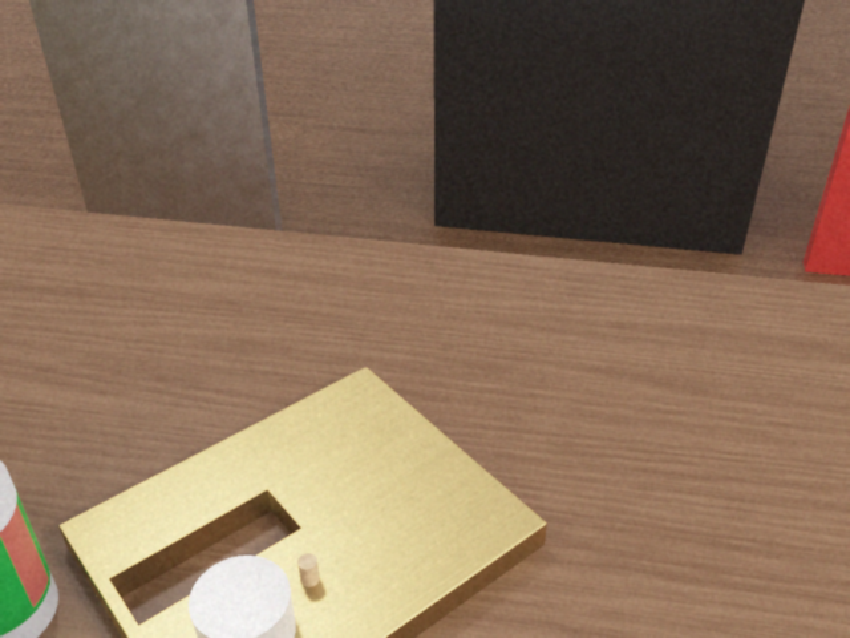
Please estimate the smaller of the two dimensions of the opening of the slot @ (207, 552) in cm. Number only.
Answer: 3.3
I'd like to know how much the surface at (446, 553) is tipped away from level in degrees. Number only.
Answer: 0
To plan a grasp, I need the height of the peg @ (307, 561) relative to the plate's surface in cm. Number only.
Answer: 1.4
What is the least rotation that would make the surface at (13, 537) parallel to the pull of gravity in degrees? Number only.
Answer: 0
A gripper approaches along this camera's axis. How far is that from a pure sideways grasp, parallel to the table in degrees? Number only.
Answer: 38
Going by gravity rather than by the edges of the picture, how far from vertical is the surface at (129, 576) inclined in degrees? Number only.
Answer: 1
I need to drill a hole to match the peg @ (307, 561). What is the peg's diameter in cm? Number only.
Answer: 0.9
